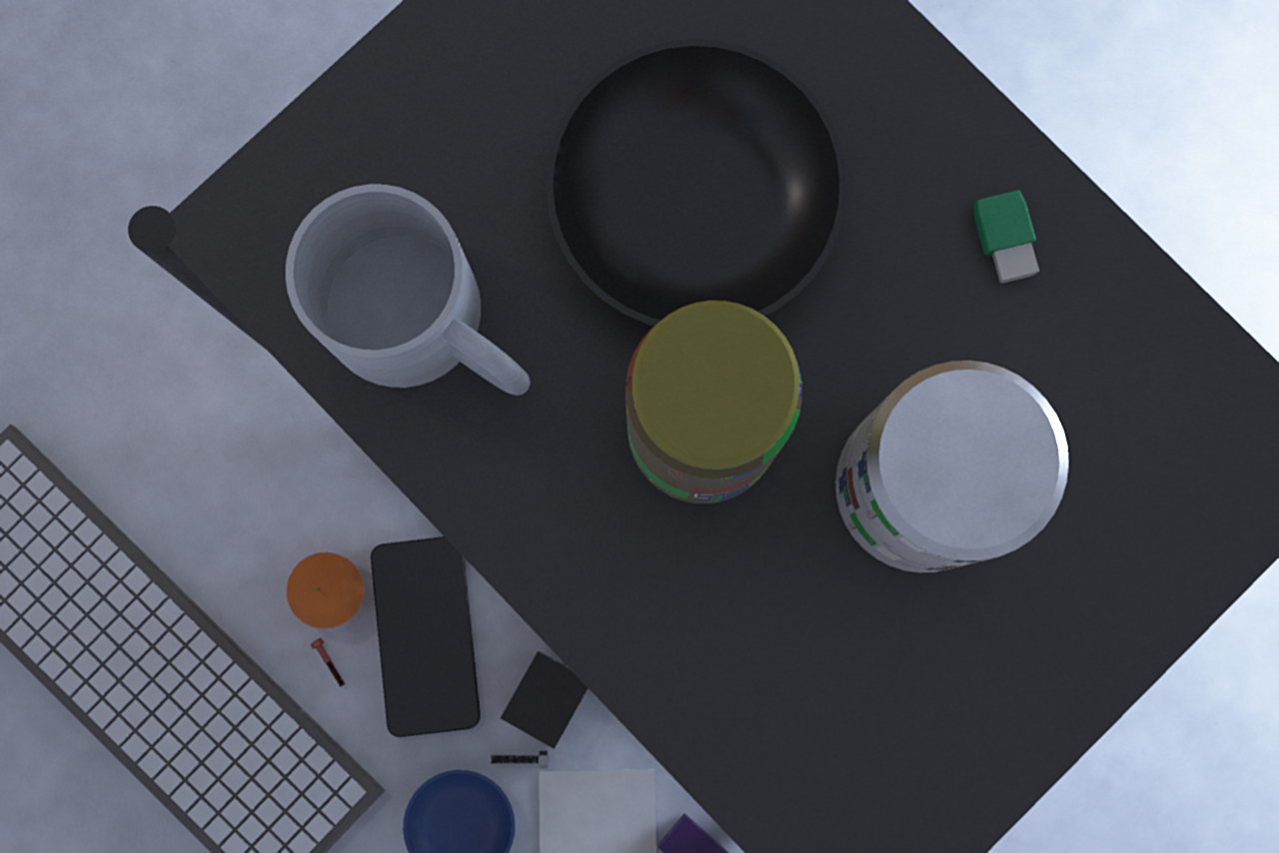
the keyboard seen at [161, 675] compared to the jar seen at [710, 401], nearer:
The jar
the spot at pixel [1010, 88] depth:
1.5 meters
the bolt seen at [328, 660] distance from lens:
1.4 meters
